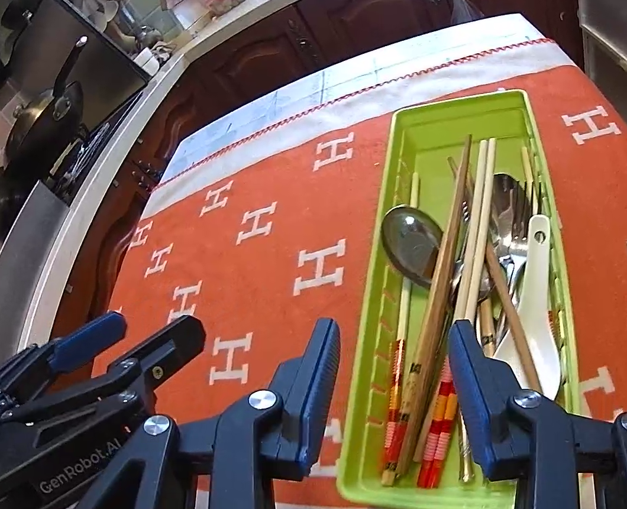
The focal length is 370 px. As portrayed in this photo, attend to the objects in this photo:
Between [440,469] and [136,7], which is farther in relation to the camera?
[136,7]

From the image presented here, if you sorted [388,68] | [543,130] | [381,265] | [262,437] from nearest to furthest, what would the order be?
1. [262,437]
2. [381,265]
3. [543,130]
4. [388,68]

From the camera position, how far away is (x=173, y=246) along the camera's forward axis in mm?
461

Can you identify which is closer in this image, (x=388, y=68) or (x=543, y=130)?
(x=543, y=130)

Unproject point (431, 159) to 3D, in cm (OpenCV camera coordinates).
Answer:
(10.5, -8.7, 30.6)

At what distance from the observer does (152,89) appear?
771 millimetres

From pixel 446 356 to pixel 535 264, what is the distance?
77 millimetres

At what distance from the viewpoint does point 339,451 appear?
0.700 ft

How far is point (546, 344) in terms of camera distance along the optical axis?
164 mm

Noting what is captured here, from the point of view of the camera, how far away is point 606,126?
0.226 meters

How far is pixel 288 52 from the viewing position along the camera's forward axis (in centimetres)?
88.4

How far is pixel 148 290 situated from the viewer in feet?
1.450

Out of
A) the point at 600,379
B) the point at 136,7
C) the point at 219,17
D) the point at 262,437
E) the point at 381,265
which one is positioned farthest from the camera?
the point at 219,17

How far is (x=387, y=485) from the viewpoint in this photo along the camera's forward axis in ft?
0.580

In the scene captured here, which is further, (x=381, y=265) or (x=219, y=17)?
(x=219, y=17)

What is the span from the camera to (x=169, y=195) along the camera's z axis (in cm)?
56.0

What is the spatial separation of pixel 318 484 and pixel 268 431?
0.173m

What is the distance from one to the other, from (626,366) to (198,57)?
1.115 meters

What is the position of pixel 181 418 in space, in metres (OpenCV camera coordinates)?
(-0.130, 0.151, 0.301)

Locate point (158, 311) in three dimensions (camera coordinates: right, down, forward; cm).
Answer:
(-18.9, 6.7, 40.5)

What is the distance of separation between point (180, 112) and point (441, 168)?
31.60 inches

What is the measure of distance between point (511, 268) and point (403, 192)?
110 millimetres

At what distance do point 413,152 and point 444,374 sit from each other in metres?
0.207
